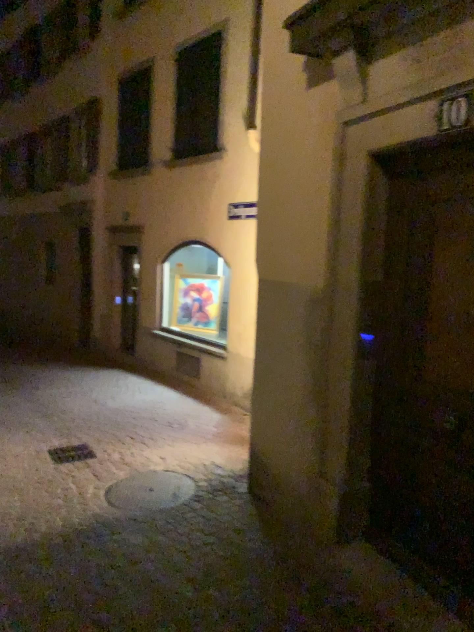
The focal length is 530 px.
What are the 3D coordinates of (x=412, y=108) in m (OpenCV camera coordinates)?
(0.88, -1.00, 2.65)

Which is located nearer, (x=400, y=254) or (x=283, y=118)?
(x=400, y=254)

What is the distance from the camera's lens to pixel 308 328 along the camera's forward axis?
3447 mm

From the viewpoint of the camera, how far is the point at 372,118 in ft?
9.53

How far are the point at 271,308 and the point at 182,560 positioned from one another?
68.8 inches

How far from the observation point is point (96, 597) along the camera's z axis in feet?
9.09

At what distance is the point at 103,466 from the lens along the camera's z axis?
4691 mm

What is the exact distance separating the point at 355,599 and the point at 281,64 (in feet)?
11.3

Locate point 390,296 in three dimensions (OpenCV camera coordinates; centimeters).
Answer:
(87, -7, 301)

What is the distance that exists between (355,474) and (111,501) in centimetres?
189

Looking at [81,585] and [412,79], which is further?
[81,585]

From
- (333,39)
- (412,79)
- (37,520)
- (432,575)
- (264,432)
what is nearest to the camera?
(412,79)

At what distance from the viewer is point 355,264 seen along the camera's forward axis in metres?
3.03

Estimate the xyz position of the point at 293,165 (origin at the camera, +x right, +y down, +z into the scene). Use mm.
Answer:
(405, -1008, 3727)

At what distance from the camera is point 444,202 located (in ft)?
8.78

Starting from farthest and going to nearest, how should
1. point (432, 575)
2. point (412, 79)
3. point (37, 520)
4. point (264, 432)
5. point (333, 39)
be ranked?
point (264, 432) > point (37, 520) > point (333, 39) > point (432, 575) > point (412, 79)

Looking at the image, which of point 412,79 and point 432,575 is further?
point 432,575

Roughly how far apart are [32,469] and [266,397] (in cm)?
220

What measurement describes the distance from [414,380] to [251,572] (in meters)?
1.42

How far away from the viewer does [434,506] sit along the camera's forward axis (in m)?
2.77

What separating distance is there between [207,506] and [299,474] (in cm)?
77

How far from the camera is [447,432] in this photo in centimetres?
272

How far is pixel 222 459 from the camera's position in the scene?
16.0ft
